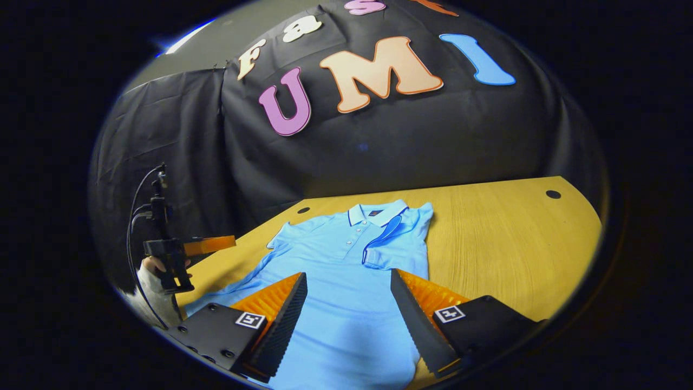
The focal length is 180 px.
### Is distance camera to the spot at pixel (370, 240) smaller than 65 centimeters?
Yes

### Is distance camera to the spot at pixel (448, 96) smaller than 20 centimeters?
No

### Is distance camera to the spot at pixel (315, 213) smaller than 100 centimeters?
Yes

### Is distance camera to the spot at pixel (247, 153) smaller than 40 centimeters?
No

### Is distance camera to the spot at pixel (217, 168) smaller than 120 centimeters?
Yes

